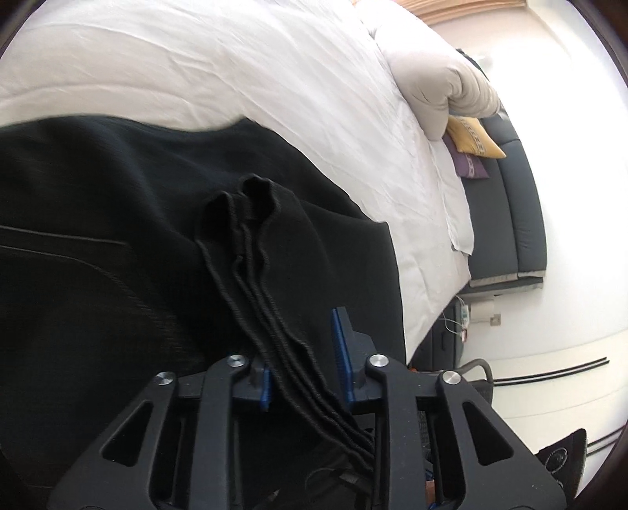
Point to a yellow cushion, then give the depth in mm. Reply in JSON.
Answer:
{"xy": [473, 137], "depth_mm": 1048}

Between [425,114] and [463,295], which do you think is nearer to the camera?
[425,114]

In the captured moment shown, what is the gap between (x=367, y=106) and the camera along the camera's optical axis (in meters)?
0.454

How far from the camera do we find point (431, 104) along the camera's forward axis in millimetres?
771

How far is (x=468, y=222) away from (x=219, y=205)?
1415 millimetres

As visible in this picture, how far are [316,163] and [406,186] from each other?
36.8cm

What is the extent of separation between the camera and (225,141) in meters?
0.169

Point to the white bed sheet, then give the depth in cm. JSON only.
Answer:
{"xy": [220, 66], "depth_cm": 17.4}

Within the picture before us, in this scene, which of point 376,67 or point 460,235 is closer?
point 376,67

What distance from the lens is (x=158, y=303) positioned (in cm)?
11.0

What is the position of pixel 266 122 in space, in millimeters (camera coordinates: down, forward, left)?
(-131, 216, 40)

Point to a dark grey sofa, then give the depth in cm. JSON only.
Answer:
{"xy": [510, 219], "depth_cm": 120.5}

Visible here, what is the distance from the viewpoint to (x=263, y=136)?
19.6 cm

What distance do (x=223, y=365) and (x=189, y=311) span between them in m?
0.057

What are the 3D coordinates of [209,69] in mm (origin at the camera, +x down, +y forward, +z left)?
(-171, 164, 90)

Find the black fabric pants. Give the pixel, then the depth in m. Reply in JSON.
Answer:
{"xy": [130, 243], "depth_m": 0.101}

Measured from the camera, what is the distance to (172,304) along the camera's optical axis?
114mm

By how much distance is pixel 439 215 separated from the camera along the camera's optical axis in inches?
34.56

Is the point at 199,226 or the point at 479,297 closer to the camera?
the point at 199,226

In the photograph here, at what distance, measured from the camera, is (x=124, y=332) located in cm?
9.3

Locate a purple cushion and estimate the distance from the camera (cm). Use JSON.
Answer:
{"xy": [469, 166], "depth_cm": 114.2}

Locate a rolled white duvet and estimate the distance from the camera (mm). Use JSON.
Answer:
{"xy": [440, 90], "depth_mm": 691}

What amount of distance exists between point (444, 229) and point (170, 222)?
3.479 ft
